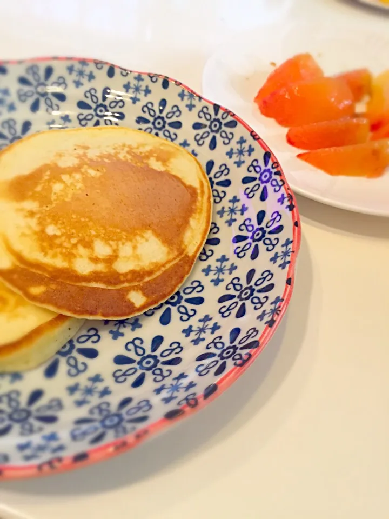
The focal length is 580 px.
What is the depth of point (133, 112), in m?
0.34
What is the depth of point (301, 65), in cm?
40.0
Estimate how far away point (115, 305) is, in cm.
27.1
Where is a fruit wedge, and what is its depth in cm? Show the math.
Pixel: (309, 102)
Endpoints: (259, 108), (352, 95)
Size in the image = sqrt((352 - 259)**2 + (108 - 95)**2) = 94 px
True size ~ 6.0 cm
Distance = focal length * true size / size in the image = 580 * 6.0 / 94 = 37.0 cm
